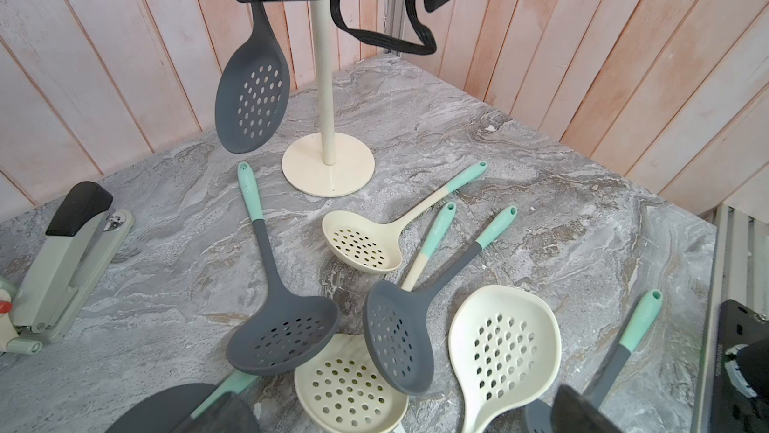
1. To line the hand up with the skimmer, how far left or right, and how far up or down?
Slide 131 mm left and 54 mm up.
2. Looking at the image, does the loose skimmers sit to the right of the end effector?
Yes.
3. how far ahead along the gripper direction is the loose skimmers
About 194 mm.
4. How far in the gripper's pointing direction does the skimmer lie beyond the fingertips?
Approximately 240 mm.
